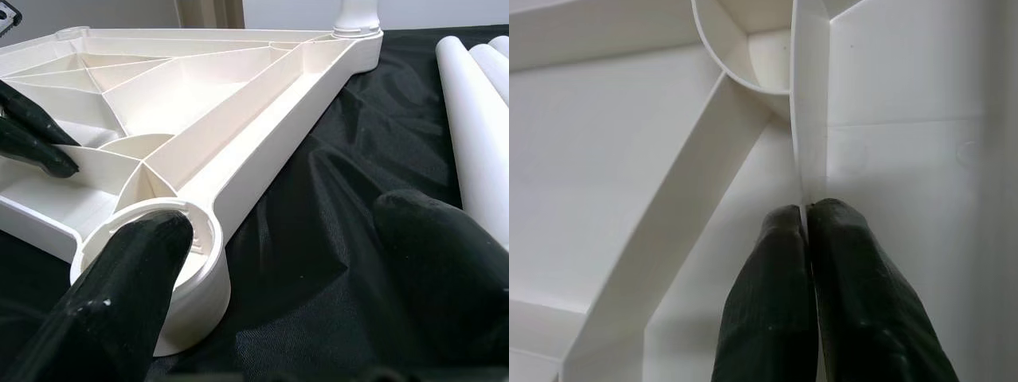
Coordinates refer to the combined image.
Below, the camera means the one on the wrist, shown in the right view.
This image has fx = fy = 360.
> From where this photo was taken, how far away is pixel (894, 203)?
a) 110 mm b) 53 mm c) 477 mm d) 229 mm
a
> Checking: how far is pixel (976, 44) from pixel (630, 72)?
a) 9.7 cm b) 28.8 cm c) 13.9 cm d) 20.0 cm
c
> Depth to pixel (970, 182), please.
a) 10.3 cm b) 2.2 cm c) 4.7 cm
a
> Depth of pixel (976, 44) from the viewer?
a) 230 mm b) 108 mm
b
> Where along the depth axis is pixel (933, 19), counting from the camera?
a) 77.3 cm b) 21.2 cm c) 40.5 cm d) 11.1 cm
d
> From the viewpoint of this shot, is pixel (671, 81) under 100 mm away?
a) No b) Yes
a
